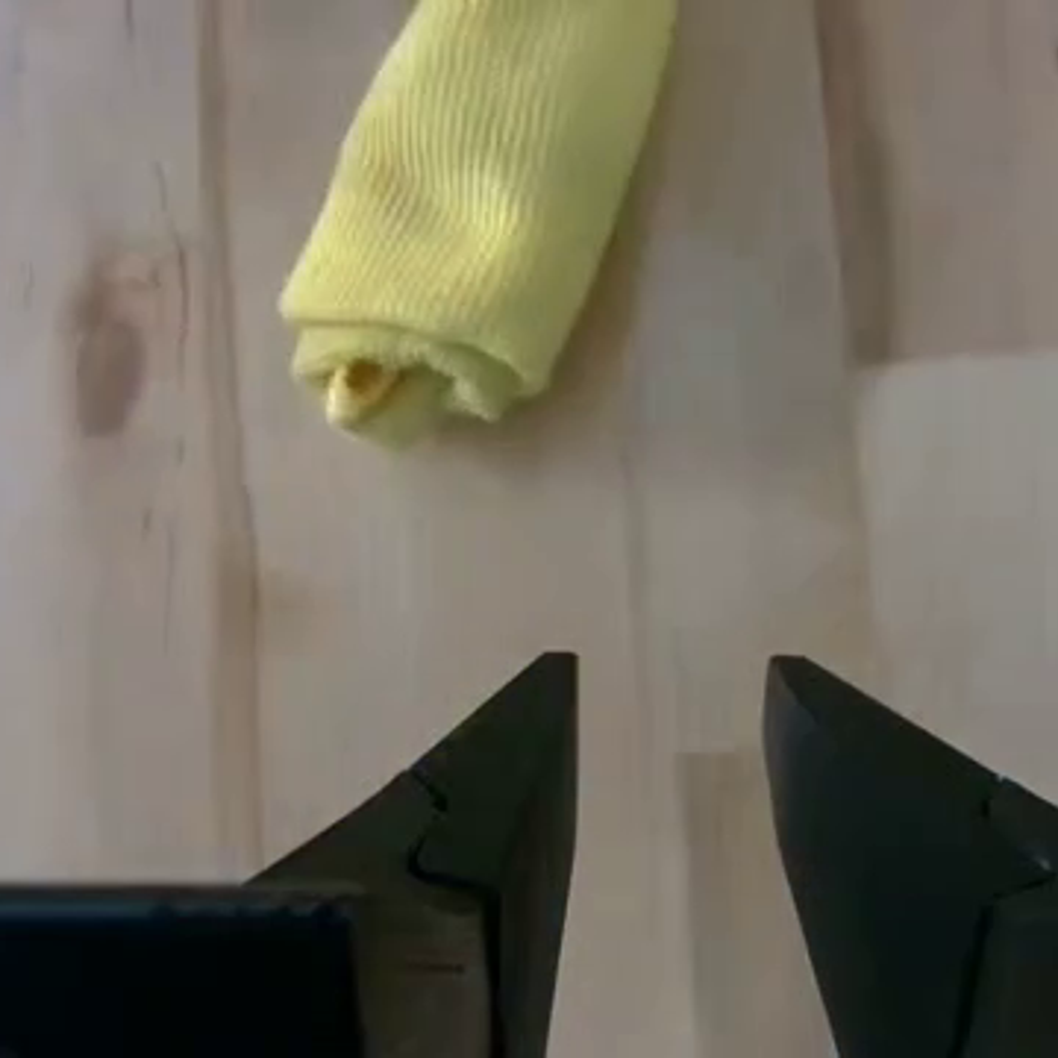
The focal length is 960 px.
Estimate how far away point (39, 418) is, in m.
0.21
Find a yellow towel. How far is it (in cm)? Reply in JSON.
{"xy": [448, 265], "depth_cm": 17.5}
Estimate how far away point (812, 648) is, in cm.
17.8
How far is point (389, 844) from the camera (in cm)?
6.4
